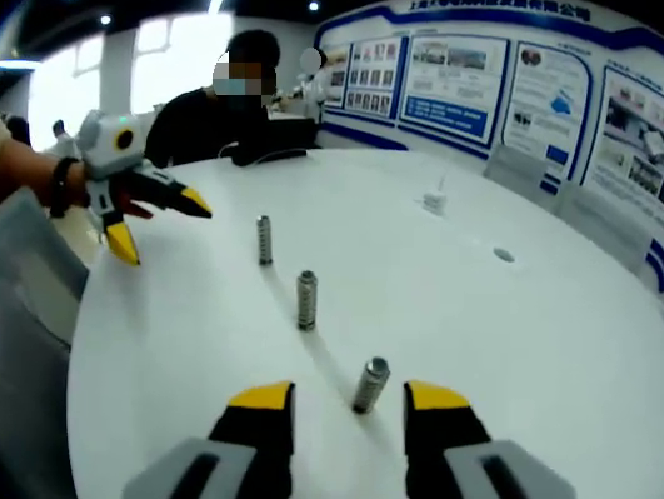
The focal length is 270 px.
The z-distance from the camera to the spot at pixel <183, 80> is 312.2 cm.
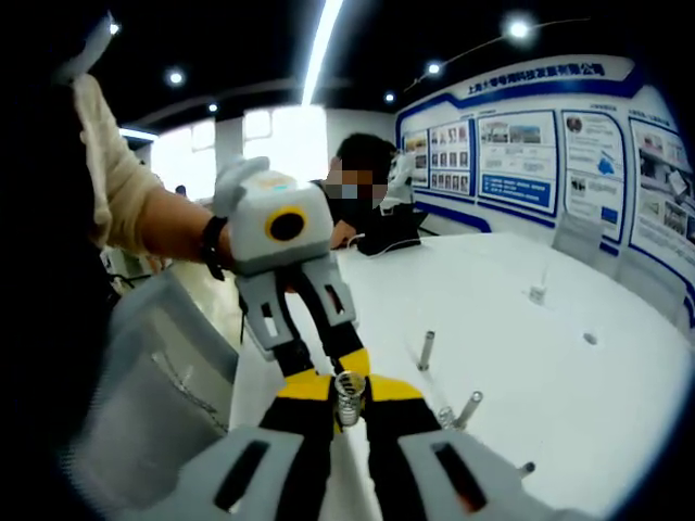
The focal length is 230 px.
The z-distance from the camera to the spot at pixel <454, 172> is 282.0 cm.
